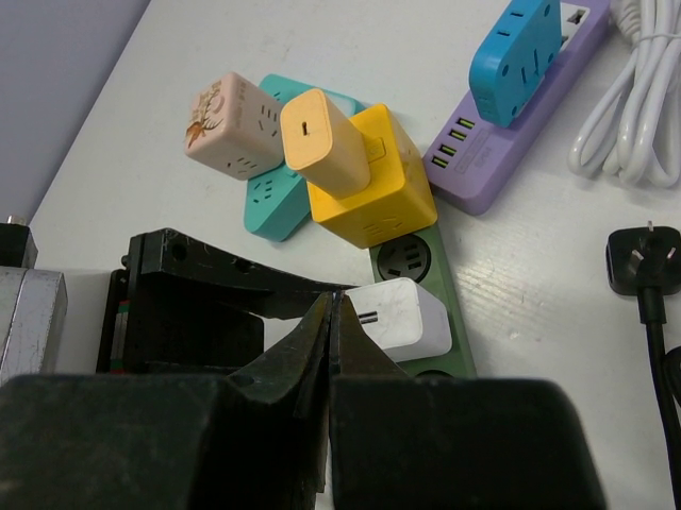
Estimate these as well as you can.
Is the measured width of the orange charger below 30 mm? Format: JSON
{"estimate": false}

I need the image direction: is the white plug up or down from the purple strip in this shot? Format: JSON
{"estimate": "down"}

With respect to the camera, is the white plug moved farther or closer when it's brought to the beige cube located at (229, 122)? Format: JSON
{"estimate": "farther"}

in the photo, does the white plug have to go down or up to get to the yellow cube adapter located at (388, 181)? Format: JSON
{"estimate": "up"}

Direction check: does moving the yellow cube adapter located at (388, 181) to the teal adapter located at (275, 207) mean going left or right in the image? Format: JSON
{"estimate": "left"}

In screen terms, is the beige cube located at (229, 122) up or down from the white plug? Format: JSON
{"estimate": "up"}

